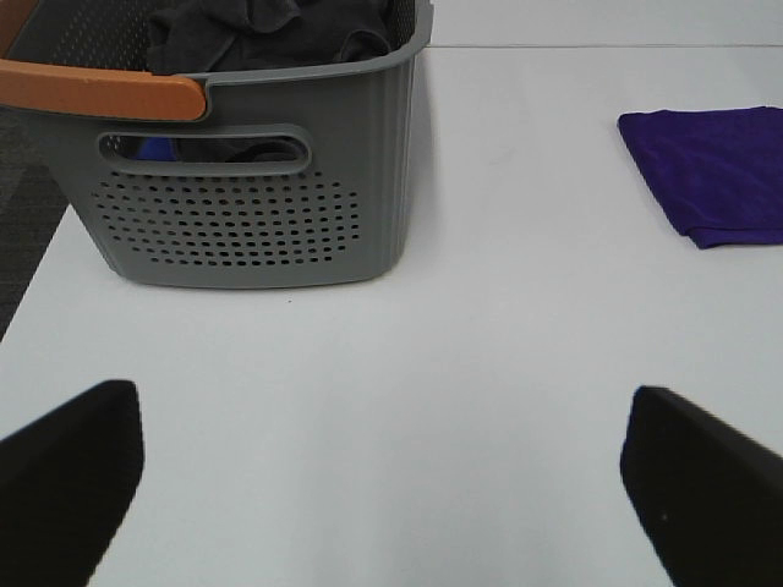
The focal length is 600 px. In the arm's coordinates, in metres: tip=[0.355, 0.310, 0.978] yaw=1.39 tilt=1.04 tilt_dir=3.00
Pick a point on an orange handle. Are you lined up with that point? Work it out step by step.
Orange handle: pixel (105, 92)
Where the gripper would land if lowered vertically: below the image
Error right in the image ≈ -0.146 m
Error up in the image ≈ 0.210 m
Image right, in the arm's axes = (cos(yaw), sin(yaw)) = (cos(1.39), sin(1.39)) = (0.180, 0.984)
Image up, in the arm's axes = (-sin(yaw), cos(yaw)) = (-0.984, 0.180)
Move = error right × image right + error up × image up = -0.146 × (0.180, 0.984) + 0.210 × (-0.984, 0.180) = (-0.233, -0.106) m
New position = tip + move = (0.355, 0.310) + (-0.233, -0.106) = (0.122, 0.204) m
Length of the move = √((-0.233)² + (-0.106)²) = 0.256 m
Lined up (within 0.02 m)? 0.256 ≥ 0.02, so no
